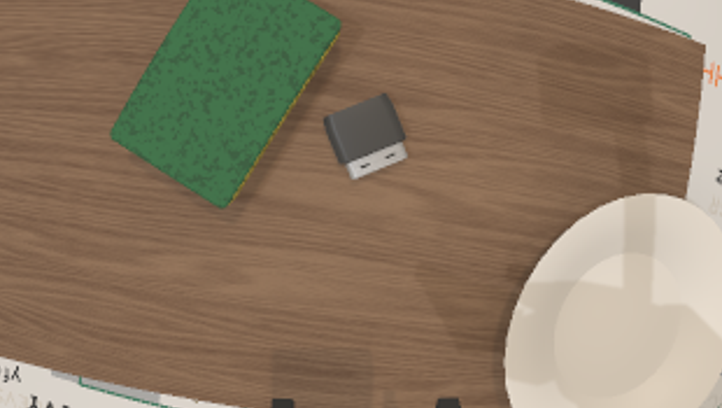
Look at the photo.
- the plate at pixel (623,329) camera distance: 263mm
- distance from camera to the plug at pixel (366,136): 233mm
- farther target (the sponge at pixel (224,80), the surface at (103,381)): the surface at (103,381)
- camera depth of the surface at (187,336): 250mm
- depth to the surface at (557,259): 241mm
